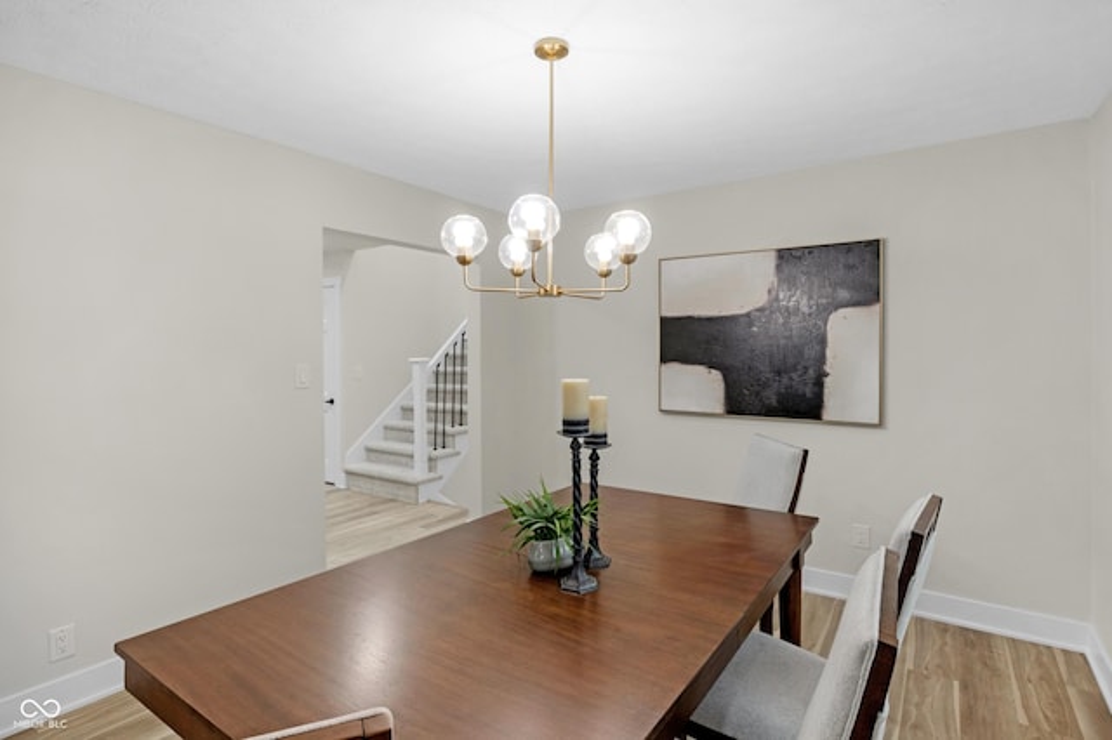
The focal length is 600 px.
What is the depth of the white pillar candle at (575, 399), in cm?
156.6
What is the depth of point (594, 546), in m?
1.682
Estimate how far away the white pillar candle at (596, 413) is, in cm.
166.1
